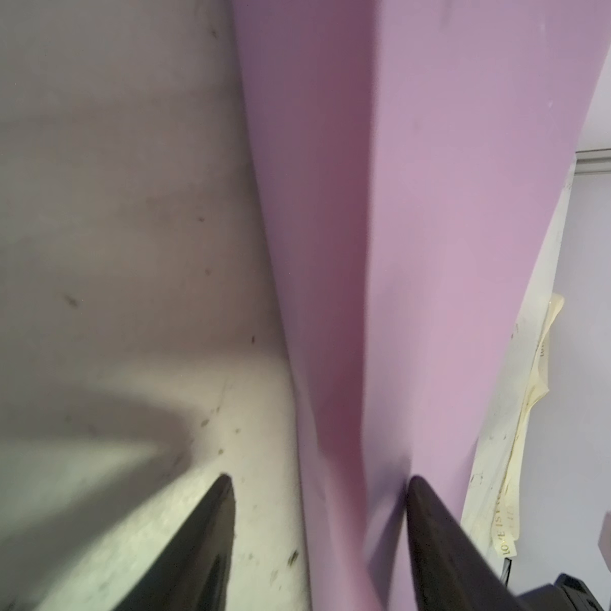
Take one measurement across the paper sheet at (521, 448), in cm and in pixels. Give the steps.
Physical span ≈ 39.0 cm
Endpoints: (500, 556), (553, 294)
Span in pixels = √((553 - 500)² + (556 - 294)²) = 267 px
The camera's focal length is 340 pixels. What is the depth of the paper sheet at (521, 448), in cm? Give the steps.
Depth = focal length × physical span / span in pixels = 340 × 39.0 / 267 = 49.7 cm
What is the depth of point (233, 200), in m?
0.097
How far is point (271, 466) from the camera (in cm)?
12.5
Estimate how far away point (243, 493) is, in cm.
11.7
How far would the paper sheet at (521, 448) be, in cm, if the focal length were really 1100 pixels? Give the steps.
Depth = focal length × physical span / span in pixels = 1100 × 39.0 / 267 = 160.7 cm
